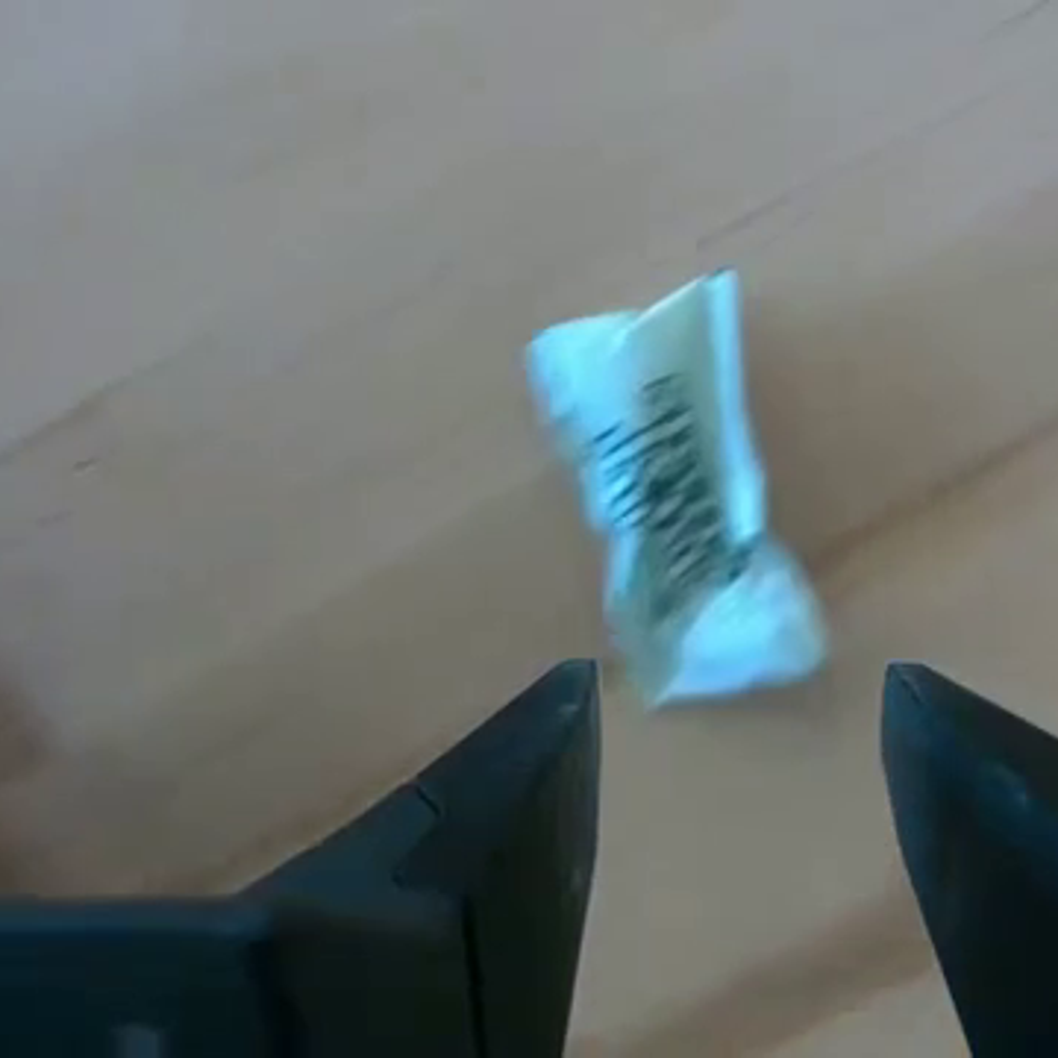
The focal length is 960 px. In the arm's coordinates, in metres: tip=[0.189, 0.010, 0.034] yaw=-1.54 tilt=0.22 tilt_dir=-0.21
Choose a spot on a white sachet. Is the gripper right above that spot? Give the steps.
White sachet: at (712, 606)
Going straight down, the gripper lands at: (718, 645)
Offset right in the picture ≈ -0.001 m
Offset up in the picture ≈ 0.005 m
Picture right, in the arm's axes = (cos(yaw), sin(yaw)) = (cos(-1.54), sin(-1.54)) = (0.031, -1.000)
Picture up, in the arm's axes = (-sin(yaw), cos(yaw)) = (1.000, 0.031)
Move = offset right * picture right + offset up * picture up = -0.001 * (0.031, -1.000) + 0.005 * (1.000, 0.031) = (0.005, 0.001) m
New position = tip + move = (0.189, 0.010) + (0.005, 0.001) = (0.194, 0.011) m
Length of the move = sqrt(0.005^2 + 0.001^2) = 0.005 m
Lined up (within 0.02 m)? 0.005 < 0.02, so yes
